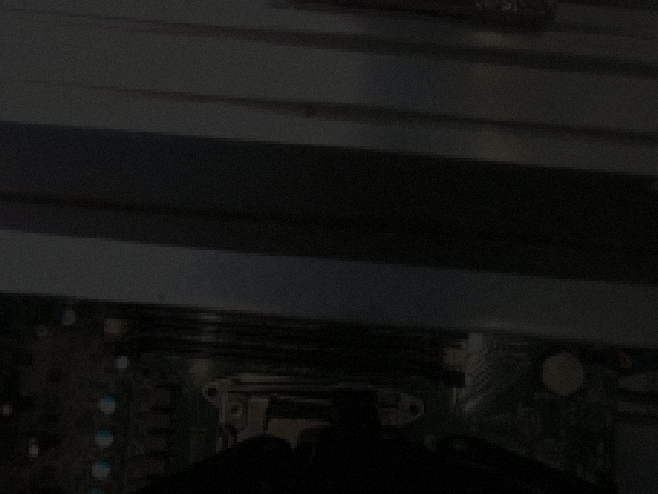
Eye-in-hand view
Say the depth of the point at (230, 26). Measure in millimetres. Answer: 224 millimeters
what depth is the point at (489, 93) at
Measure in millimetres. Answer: 227 millimeters
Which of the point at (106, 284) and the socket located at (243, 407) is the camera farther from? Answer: The socket located at (243, 407)
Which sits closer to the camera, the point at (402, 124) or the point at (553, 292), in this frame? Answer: The point at (553, 292)
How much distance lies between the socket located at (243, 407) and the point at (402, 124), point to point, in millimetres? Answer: 168 millimeters
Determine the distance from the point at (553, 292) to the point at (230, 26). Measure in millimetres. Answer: 235 millimeters
